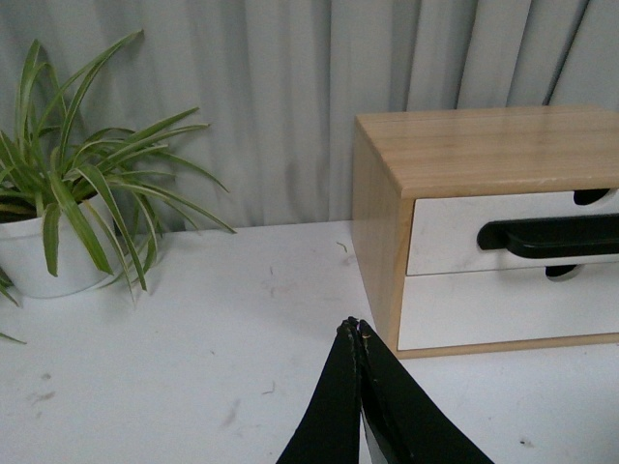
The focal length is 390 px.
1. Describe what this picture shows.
A dark pointed gripper reaches over a marked white surface that holds a leafy green plant in a white pot and a small wooden cabinet with white drawer fronts, one with a black object in front of it, with a pale curtain behind.
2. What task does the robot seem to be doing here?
The gripper may be about to work with the drawers of the small cabinet, but no clear action is under way yet.
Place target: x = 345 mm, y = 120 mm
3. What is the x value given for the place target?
345 mm
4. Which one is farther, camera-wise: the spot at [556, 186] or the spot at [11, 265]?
the spot at [11, 265]
